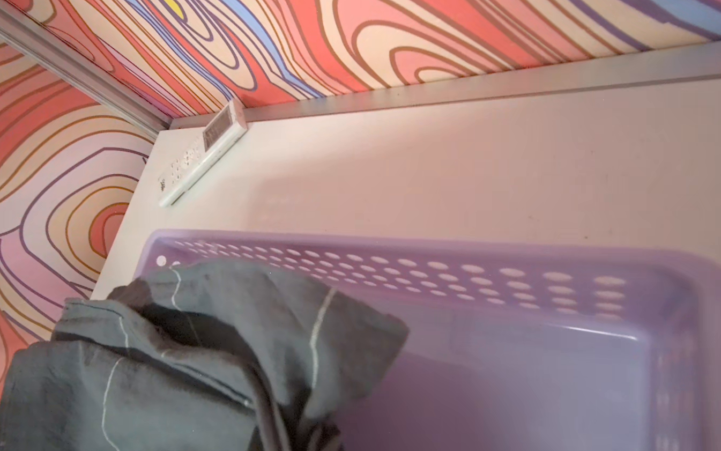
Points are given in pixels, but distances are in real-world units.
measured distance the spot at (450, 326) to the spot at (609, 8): 0.193 m
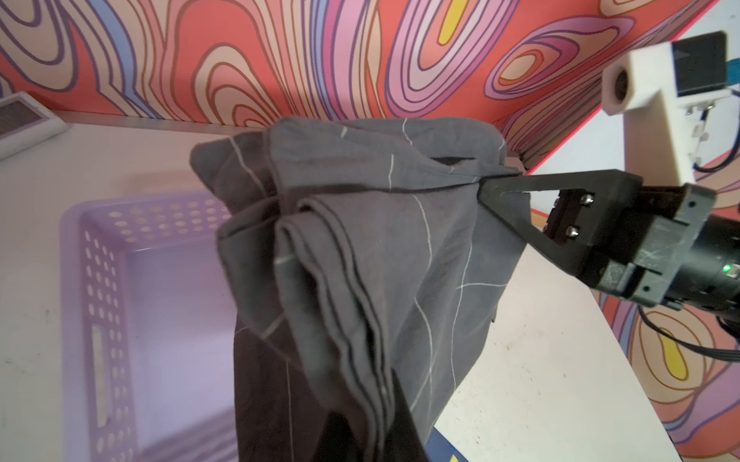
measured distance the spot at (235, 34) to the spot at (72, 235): 0.266 m
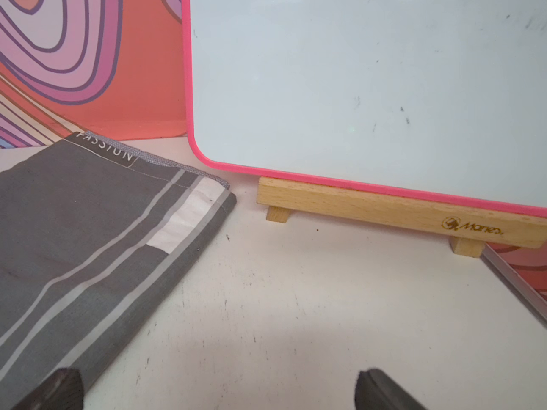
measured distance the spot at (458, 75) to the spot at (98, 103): 0.384 m
